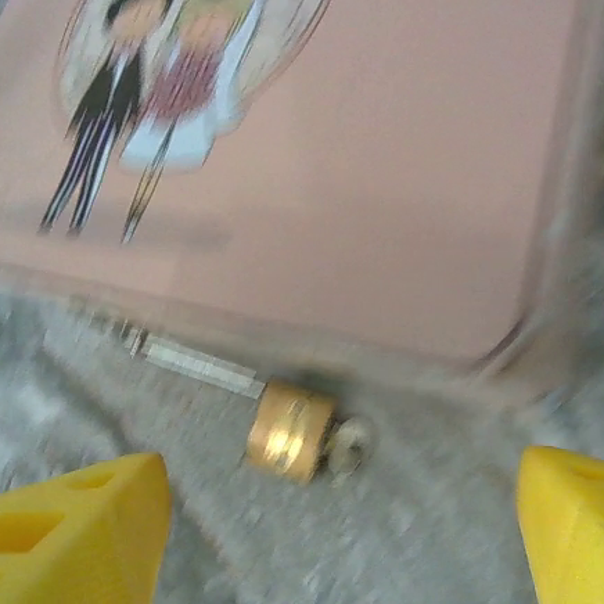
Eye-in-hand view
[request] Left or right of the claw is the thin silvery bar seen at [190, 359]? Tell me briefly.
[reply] Going by the photo, left.
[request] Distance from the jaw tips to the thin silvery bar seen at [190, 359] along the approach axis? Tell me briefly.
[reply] Still 12.3 cm.
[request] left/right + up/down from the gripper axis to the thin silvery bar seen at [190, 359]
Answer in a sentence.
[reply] You'd move 6.4 cm left and 6.3 cm down.
